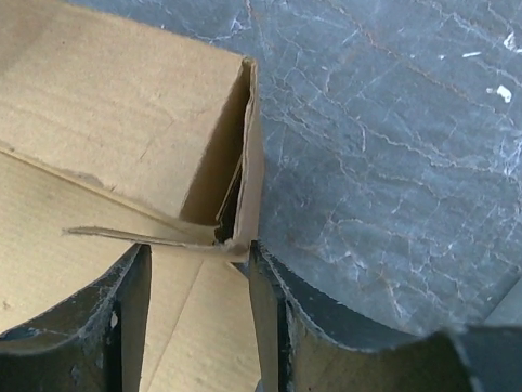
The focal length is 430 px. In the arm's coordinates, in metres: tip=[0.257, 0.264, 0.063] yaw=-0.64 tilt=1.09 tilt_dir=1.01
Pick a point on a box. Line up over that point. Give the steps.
Box: pixel (56, 128)
Where the gripper would land: (215, 262)
Offset right in the image ≈ -0.038 m
Offset up in the image ≈ 0.036 m
Image right, in the arm's axes = (cos(yaw), sin(yaw)) = (cos(-0.64), sin(-0.64)) = (0.802, -0.597)
Image up, in the arm's axes = (-sin(yaw), cos(yaw)) = (0.597, 0.802)
Move = offset right * image right + offset up * image up = -0.038 * (0.802, -0.597) + 0.036 * (0.597, 0.802) = (-0.009, 0.052) m
Goal = tip + move = (0.257, 0.264) + (-0.009, 0.052) = (0.248, 0.316) m
Distance to move = sqrt((-0.009)^2 + 0.052^2) = 0.053 m
Lined up before the move (within 0.02 m)? 0.053 >= 0.02, so no
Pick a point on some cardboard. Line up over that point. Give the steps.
Cardboard: pixel (138, 112)
Where the gripper would land: (215, 262)
Offset right in the image ≈ -0.012 m
Offset up in the image ≈ 0.038 m
Image right, in the arm's axes = (cos(yaw), sin(yaw)) = (cos(-0.64), sin(-0.64)) = (0.802, -0.597)
Image up, in the arm's axes = (-sin(yaw), cos(yaw)) = (0.597, 0.802)
Move = offset right * image right + offset up * image up = -0.012 * (0.802, -0.597) + 0.038 * (0.597, 0.802) = (0.013, 0.038) m
Goal = tip + move = (0.257, 0.264) + (0.013, 0.038) = (0.270, 0.302) m
Distance to move = sqrt(0.013^2 + 0.038^2) = 0.040 m
Lined up before the move (within 0.02 m)? 0.040 >= 0.02, so no
